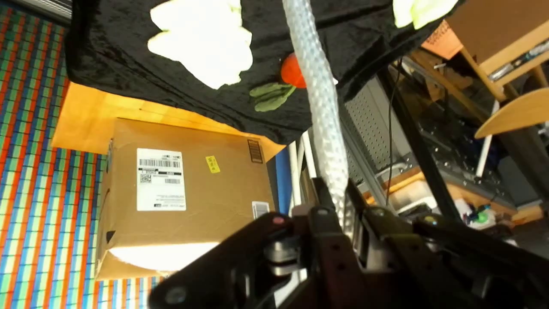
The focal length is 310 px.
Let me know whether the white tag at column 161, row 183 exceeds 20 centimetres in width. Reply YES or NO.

NO.

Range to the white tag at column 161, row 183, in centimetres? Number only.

71.6

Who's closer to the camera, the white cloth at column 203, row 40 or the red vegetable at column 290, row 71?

white cloth

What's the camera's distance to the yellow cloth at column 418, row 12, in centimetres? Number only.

59.0

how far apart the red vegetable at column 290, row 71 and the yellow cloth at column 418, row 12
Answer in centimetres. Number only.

26.3

